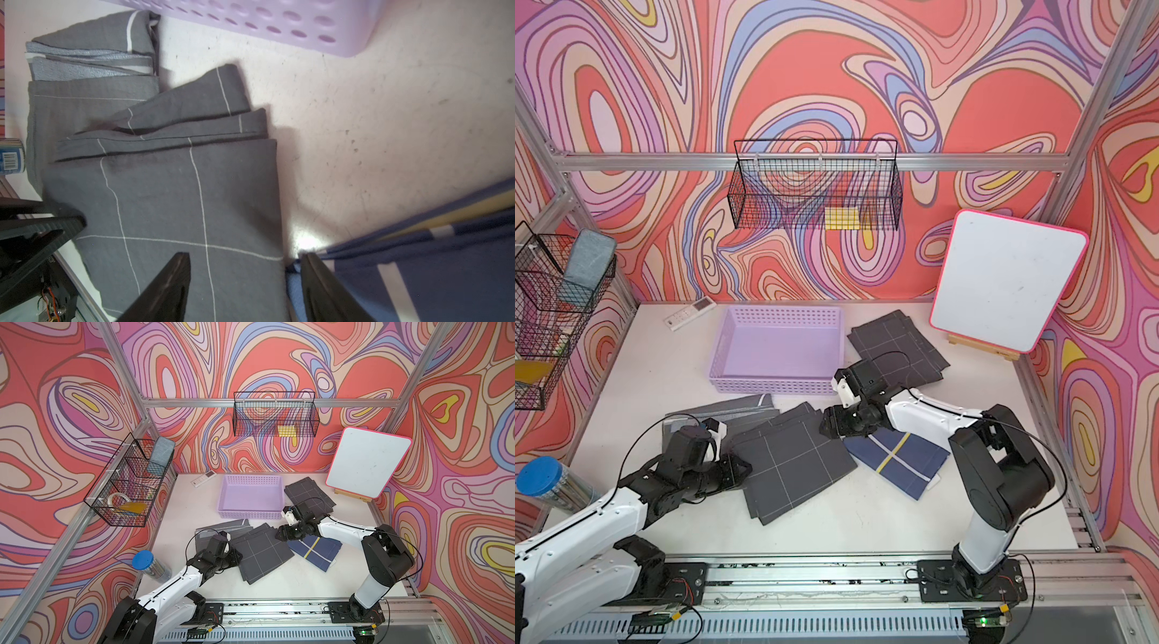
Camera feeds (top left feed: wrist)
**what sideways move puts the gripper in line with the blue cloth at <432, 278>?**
3.5 in right

